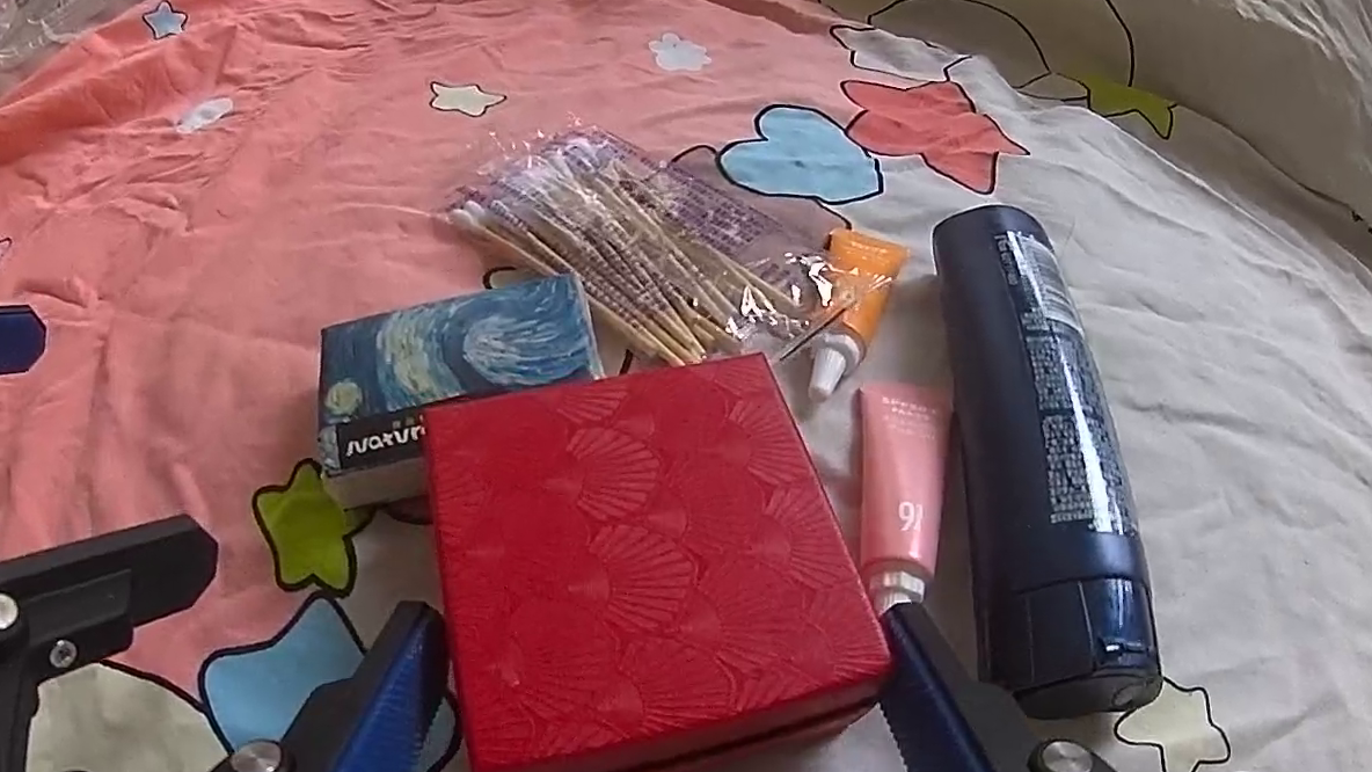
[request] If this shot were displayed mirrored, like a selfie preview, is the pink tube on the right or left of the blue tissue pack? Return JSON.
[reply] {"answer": "left"}
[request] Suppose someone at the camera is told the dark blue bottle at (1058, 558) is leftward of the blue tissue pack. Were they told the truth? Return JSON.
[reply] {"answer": "no"}
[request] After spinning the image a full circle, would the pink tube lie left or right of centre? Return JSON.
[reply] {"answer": "right"}
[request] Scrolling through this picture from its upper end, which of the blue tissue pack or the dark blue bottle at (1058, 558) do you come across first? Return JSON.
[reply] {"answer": "the blue tissue pack"}
